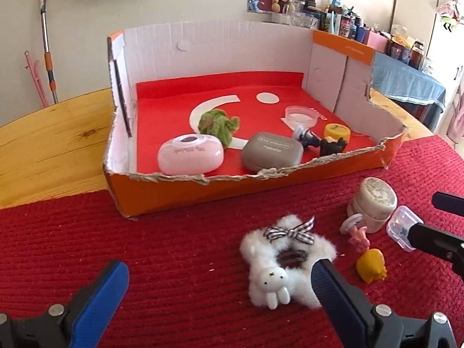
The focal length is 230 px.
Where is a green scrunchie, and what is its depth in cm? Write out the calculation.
Pixel: (219, 122)
Edge pixels: (200, 116), (233, 134)
Apparent size = sqrt((233 - 200)**2 + (134 - 116)**2) = 38 px
Actual size ~ 3.5 cm
Distance from the camera = focal length * actual size / apparent size = 230 * 3.5 / 38 = 21.2 cm
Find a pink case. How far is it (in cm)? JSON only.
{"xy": [190, 154], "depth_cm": 16.4}
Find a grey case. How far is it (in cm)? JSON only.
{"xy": [271, 152], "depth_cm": 17.7}
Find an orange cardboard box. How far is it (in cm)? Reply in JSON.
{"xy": [181, 191], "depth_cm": 14.1}
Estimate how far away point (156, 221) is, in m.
0.161
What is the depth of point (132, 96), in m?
0.278
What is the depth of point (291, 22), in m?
0.943
